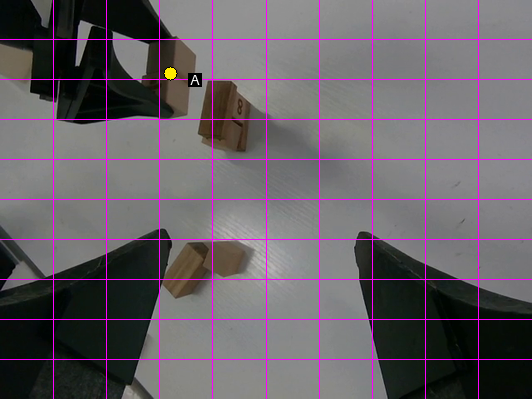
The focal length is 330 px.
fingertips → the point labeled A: 7.5 inches
